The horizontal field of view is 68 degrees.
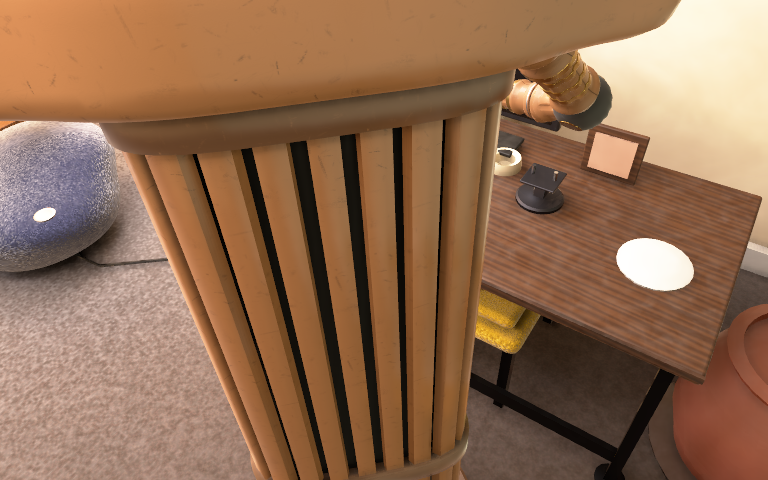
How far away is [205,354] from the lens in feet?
7.671

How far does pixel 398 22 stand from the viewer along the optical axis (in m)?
0.397

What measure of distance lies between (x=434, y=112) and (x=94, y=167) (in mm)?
2522

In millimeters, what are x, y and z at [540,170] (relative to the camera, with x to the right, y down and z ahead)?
(483, -215, 1767)

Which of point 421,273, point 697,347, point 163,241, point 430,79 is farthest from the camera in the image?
point 697,347

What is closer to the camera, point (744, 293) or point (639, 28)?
point (639, 28)

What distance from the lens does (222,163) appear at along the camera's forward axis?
0.481 m

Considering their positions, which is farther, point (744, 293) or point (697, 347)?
point (744, 293)

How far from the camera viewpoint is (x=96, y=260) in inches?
108.66

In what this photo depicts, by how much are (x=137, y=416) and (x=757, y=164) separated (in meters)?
2.612

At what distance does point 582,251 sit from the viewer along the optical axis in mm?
1632

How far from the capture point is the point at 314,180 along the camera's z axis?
50.9 centimetres

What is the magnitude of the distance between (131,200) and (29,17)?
2.950m

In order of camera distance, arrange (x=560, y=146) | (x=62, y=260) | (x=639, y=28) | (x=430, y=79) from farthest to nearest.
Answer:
(x=62, y=260) → (x=560, y=146) → (x=639, y=28) → (x=430, y=79)

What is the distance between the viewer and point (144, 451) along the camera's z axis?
2046 millimetres

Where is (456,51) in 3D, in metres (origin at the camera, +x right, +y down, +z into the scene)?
(0.053, -0.139, 0.422)

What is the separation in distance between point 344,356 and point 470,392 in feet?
5.172

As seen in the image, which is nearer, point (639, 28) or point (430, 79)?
point (430, 79)

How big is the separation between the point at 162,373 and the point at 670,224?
191.7 cm

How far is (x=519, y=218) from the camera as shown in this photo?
5.720 ft

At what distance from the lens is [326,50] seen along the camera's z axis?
401 mm

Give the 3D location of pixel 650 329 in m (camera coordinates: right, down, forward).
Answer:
(0.665, 0.223, 1.428)

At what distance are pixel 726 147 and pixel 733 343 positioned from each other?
1.022 metres
